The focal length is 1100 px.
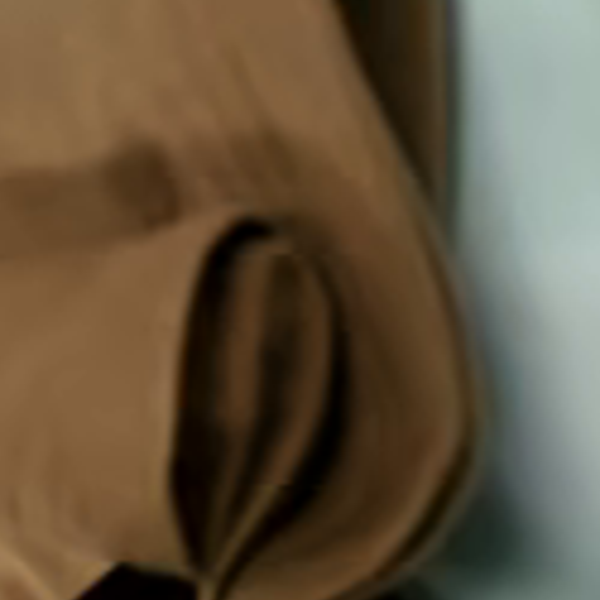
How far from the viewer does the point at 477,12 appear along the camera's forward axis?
0.13 metres

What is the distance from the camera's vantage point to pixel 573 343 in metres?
0.13

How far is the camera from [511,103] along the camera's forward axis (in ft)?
0.42

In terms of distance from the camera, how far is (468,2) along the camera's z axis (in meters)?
0.12

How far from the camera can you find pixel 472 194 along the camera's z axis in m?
0.13

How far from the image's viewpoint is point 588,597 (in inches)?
5.52

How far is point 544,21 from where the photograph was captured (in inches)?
4.81
